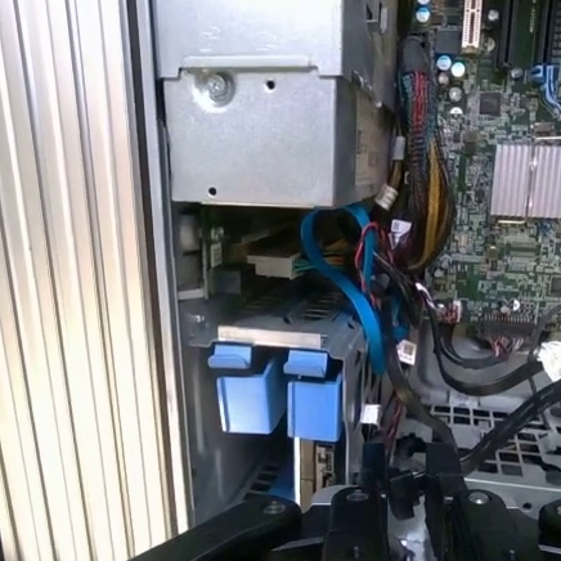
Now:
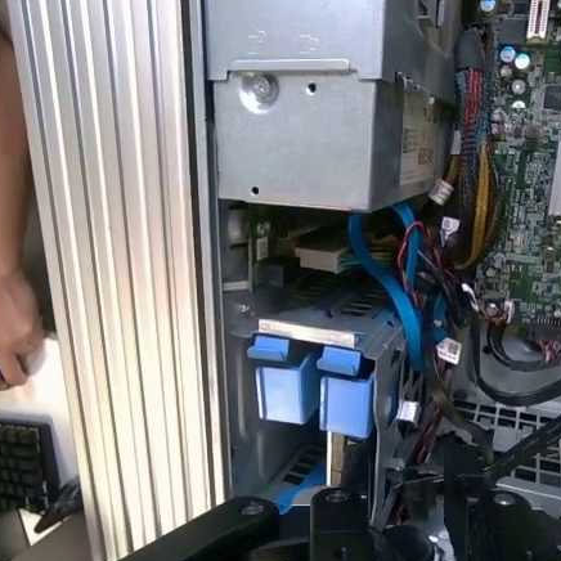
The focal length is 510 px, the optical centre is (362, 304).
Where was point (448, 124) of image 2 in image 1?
[389, 130]
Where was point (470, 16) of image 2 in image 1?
[406, 26]
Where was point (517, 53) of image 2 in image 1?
[453, 61]
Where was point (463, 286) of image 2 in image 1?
[417, 285]
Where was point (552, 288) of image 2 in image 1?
[497, 286]
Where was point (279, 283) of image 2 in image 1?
[237, 290]
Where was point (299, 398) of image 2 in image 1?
[264, 406]
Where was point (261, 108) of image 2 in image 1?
[217, 107]
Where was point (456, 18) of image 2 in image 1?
[394, 28]
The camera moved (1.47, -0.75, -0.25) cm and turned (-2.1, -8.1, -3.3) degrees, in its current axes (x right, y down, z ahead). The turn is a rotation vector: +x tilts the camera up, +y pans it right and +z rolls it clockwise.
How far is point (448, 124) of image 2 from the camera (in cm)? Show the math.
Match in image 1: (389, 130)
Lens distortion: small
Corrected for the turn = (389, 130) rotated by (2.1, 8.1, 3.3) degrees = (474, 109)
Parallax in x = 474 - 448 = 26 px
Pixels from centre = 474 - 362 = 112 px
Depth = (focal length * move right - pixels from centre * move ahead) / parallax = (510 * 1.47 - 112 * (-0.25)) / 26 = (749.7 - (-28)) / 26 = 777.7 / 26 = 29.9 cm
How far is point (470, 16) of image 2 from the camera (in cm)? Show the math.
Match in image 1: (406, 26)
Lens distortion: small
Corrected for the turn = (406, 26) rotated by (2.1, 8.1, 3.3) degrees = (499, -1)
Parallax in x = 499 - 470 = 29 px
Pixels from centre = 499 - 362 = 137 px
Depth = (focal length * move right - pixels from centre * move ahead) / parallax = (510 * 1.47 - 137 * (-0.25)) / 29 = (749.7 - (-34.25)) / 29 = 783.95 / 29 = 27.0 cm
